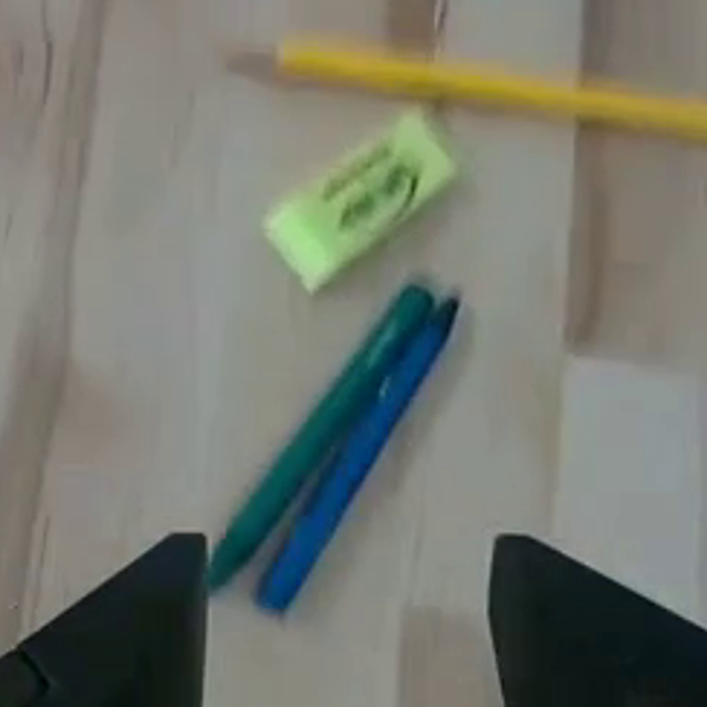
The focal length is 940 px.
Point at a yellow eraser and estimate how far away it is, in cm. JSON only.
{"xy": [360, 201], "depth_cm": 22.3}
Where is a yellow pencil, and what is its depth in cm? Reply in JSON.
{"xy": [540, 88], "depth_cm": 24.4}
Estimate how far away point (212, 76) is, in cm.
22.2
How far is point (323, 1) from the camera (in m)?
0.234
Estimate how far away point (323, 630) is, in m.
0.208
